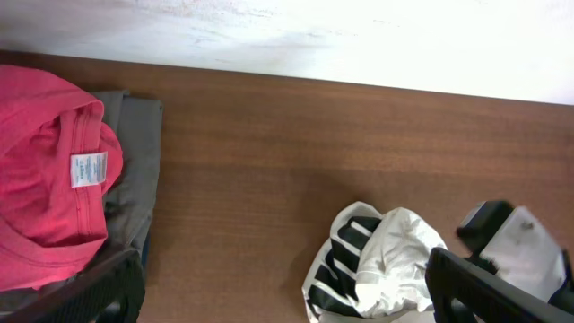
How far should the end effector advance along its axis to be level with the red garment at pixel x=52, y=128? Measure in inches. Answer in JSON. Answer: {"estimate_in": 8.9}
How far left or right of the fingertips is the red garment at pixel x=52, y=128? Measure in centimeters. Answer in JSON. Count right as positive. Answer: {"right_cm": -25.6}
